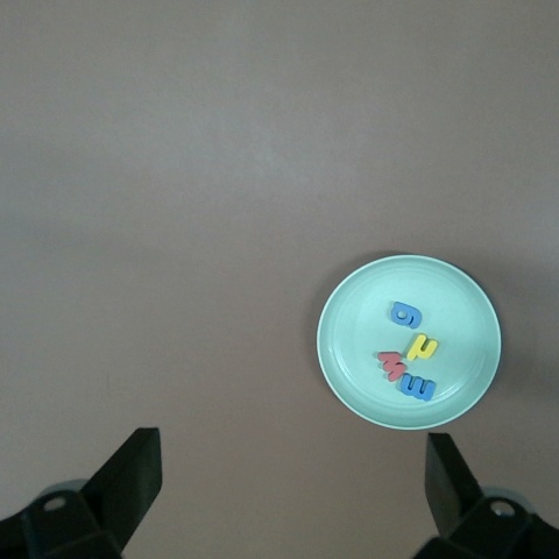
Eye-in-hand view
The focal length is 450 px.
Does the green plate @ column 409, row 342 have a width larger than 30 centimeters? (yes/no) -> No
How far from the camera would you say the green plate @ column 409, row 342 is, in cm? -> 51.7
